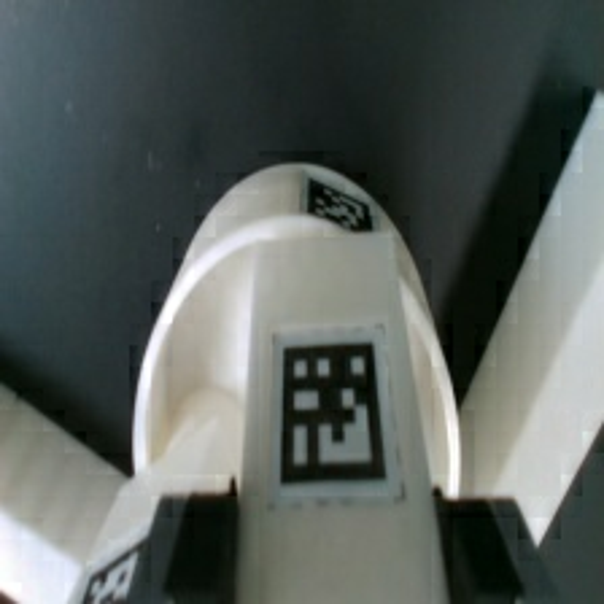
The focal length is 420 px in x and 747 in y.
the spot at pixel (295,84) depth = 13.4 cm
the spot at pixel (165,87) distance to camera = 13.6 cm
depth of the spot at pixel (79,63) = 13.5 cm
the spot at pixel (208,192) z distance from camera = 14.3 cm
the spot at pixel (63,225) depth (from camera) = 14.7 cm
